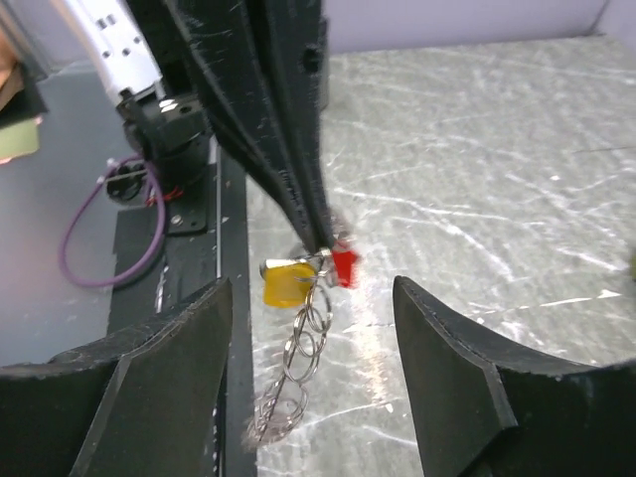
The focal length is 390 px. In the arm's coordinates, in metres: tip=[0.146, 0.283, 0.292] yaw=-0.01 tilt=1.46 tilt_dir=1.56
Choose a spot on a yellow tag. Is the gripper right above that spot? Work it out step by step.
Yellow tag: pixel (288, 283)
Spot straight below the gripper: (313, 316)
Error right in the image ≈ -0.011 m
Error up in the image ≈ 0.014 m
Image right, in the arm's axes = (cos(yaw), sin(yaw)) = (cos(-0.01), sin(-0.01)) = (1.000, -0.010)
Image up, in the arm's axes = (-sin(yaw), cos(yaw)) = (0.010, 1.000)
Move = error right · image right + error up · image up = -0.011 · (1.000, -0.010) + 0.014 · (0.010, 1.000) = (-0.011, 0.014) m
Goal = tip + move = (0.146, 0.283) + (-0.011, 0.014) = (0.135, 0.297) m
Length of the move = √((-0.011)² + 0.014²) = 0.018 m
Lined up (within 0.02 m)? 0.018 < 0.02, so yes
